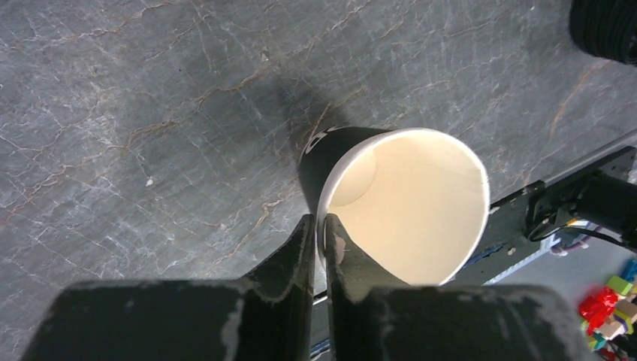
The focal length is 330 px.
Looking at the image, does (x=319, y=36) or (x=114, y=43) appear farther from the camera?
(x=319, y=36)

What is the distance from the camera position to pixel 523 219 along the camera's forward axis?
407mm

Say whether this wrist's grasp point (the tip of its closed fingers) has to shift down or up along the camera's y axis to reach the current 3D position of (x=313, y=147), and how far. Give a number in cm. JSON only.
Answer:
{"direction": "up", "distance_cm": 4.3}

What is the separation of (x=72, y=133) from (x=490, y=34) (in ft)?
1.02

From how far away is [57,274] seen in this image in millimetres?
202

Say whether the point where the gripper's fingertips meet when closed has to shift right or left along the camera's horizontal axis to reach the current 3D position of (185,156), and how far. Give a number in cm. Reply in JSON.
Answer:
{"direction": "left", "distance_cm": 8.7}

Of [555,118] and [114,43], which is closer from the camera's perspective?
[114,43]

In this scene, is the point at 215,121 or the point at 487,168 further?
the point at 487,168

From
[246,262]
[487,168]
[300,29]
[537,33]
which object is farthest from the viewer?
[487,168]

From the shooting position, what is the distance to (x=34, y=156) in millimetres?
174

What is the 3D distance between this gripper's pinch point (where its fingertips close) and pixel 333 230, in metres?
0.03

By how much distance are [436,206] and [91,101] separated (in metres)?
0.20

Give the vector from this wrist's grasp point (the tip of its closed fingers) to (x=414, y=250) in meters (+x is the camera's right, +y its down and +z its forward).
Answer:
(0.054, 0.021, 0.037)

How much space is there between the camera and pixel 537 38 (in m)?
0.30

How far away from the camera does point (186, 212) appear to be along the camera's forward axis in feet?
0.73

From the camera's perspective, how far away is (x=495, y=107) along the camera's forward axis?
307 millimetres

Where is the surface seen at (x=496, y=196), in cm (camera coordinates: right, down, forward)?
(19.5, 1.7, 36.4)

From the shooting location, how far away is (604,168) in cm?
42.4

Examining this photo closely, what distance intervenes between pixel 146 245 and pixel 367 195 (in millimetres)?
156

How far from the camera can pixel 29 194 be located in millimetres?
180

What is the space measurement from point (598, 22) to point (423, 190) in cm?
25.0

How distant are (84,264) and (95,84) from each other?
0.12 meters

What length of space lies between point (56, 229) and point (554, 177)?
1.628 feet

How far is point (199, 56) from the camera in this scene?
0.618 feet

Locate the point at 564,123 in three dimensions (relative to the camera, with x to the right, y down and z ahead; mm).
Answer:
(273, -66, 365)

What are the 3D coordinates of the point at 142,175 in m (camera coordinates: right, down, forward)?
(-0.113, -0.004, 0.201)

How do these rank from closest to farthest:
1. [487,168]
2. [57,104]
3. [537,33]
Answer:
[57,104], [537,33], [487,168]
